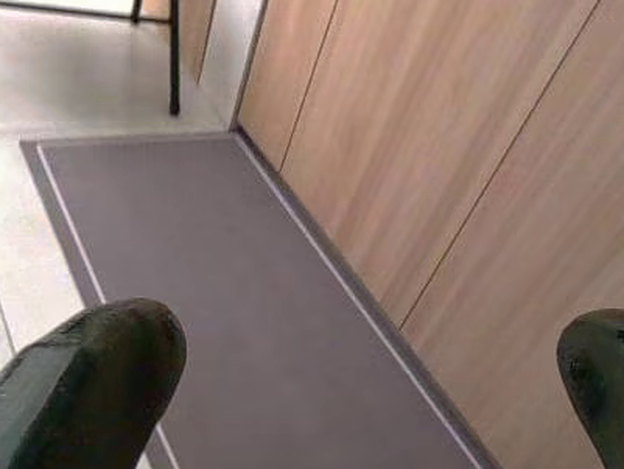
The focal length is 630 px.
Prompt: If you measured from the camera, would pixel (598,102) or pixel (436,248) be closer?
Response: Pixel (598,102).

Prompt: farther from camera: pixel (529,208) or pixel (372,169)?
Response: Pixel (372,169).

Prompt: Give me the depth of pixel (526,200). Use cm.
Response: 103.2cm.

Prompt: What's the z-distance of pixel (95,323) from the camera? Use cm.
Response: 8.3cm.

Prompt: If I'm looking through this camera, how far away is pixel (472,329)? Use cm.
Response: 117.4cm.

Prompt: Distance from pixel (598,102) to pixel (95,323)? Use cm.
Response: 96.9cm.

